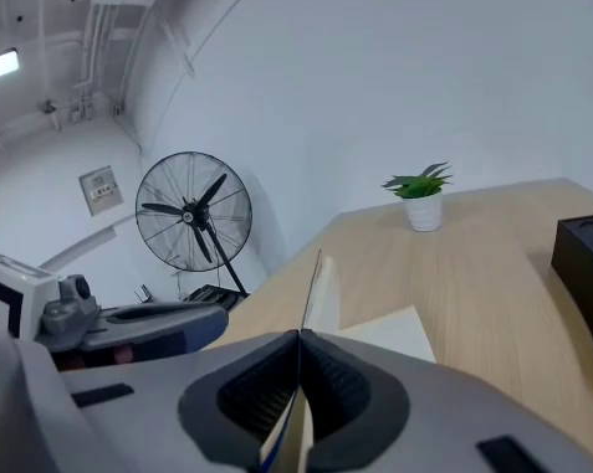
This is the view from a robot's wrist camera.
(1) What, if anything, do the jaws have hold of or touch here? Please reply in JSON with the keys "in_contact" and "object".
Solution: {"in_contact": true, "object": "thin, pale, paper-like sheets with a bit of blue at the lower edge"}
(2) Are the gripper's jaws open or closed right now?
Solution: Closed, on something thin
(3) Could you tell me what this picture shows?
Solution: A gripper's view of a light wood table with a small potted plant on it, in a white-walled room with a large black fan in the background.
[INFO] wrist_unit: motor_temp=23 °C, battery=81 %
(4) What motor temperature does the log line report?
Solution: The log line reports a motor temperature of 23 °C.
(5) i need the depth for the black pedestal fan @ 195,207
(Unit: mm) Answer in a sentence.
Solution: From where the picture was taken, the black pedestal fan @ 195,207 is about 1044mm away.
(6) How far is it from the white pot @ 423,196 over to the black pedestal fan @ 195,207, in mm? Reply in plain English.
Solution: Straight-line distance, the white pot @ 423,196 to the black pedestal fan @ 195,207: 1118mm.
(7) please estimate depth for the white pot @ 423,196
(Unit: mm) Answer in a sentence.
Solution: Along the camera's viewing axis, the white pot @ 423,196 is 407mm out.
